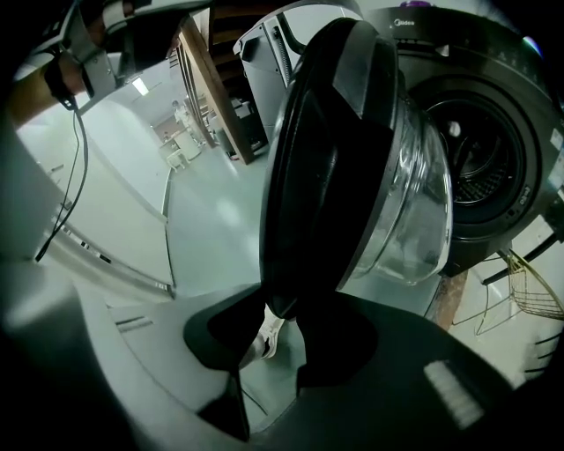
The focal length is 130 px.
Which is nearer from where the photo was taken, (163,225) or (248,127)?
(163,225)

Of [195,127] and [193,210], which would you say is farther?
[195,127]

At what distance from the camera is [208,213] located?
1.130 m

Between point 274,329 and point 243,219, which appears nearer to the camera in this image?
point 274,329

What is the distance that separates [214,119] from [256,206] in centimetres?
125.1

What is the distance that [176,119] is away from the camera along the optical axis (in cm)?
230.5

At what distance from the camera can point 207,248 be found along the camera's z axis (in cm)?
87.2

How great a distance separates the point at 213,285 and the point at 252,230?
421mm

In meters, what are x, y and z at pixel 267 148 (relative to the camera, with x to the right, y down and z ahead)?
(-0.212, -0.973, 1.679)

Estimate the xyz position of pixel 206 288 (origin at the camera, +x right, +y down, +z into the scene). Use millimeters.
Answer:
(-457, 410, 683)

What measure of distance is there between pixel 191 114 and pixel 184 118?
70.4 centimetres

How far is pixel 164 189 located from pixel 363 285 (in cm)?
267.9

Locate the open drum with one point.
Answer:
[480, 162]

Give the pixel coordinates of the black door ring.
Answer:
(322,158)

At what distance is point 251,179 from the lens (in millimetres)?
1276

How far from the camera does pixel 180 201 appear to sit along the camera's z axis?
1483 millimetres

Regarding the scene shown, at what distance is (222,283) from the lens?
2.249ft

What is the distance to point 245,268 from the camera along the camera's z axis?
2.342 ft

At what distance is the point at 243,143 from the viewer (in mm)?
1352
